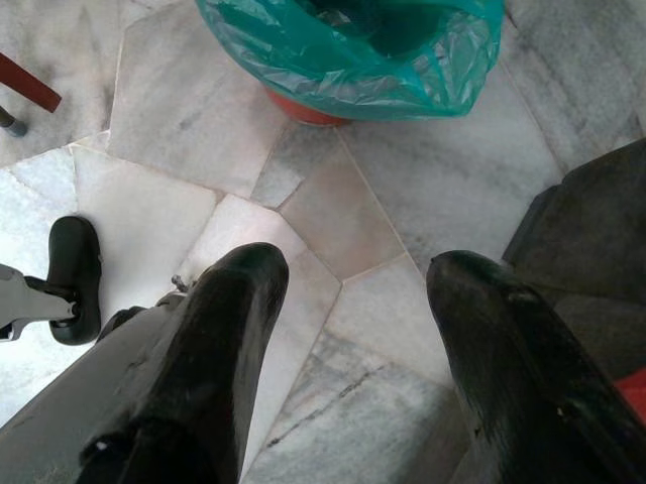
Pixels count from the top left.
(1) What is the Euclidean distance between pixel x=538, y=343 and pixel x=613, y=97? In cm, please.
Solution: Approx. 79.6 centimetres
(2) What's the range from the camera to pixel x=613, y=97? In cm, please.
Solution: Approx. 66.7 centimetres
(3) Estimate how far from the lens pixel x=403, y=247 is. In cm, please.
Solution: Approx. 65.0 centimetres
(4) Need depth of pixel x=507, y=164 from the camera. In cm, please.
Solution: Approx. 65.6 centimetres
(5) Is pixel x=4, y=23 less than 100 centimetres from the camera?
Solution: Yes
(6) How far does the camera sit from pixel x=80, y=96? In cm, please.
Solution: Approx. 61.0 centimetres
